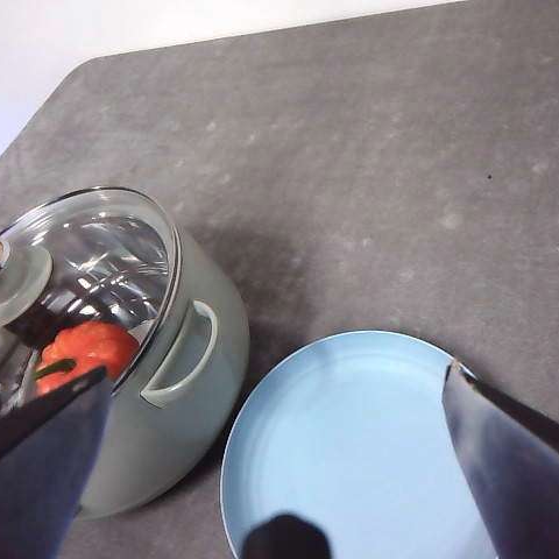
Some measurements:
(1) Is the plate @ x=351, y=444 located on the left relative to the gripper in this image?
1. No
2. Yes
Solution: 1. No
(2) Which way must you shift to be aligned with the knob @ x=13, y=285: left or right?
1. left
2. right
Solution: 1. left
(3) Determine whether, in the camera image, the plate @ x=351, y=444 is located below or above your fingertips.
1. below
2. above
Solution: 1. below
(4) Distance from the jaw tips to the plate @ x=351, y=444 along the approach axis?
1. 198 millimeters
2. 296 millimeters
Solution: 1. 198 millimeters
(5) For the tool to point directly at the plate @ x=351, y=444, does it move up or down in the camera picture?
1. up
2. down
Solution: 2. down
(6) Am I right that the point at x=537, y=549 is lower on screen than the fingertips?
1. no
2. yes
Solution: 2. yes
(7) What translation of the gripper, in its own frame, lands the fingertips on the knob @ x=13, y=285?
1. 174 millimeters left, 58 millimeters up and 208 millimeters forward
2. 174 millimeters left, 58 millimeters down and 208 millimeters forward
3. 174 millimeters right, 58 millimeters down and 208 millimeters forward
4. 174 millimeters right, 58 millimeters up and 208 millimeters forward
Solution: 2. 174 millimeters left, 58 millimeters down and 208 millimeters forward
